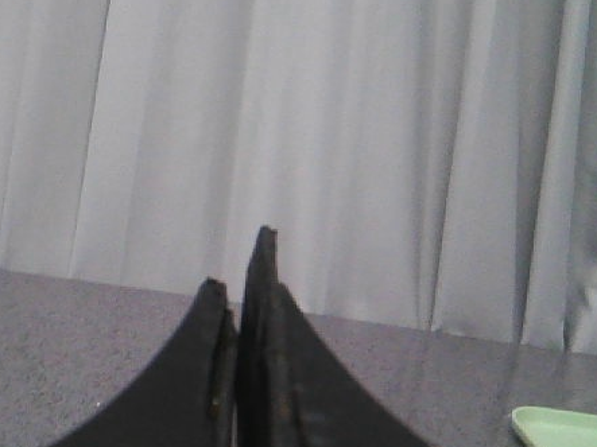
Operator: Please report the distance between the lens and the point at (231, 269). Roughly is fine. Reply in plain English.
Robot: In this image, the depth of the point at (231, 269) is roughly 811 mm.
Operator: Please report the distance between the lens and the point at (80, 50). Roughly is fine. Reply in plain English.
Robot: In this image, the depth of the point at (80, 50) is roughly 764 mm.
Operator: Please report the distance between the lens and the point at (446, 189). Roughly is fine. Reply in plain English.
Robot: In this image, the depth of the point at (446, 189) is roughly 815 mm.
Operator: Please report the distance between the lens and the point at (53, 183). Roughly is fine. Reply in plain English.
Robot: In this image, the depth of the point at (53, 183) is roughly 779 mm.
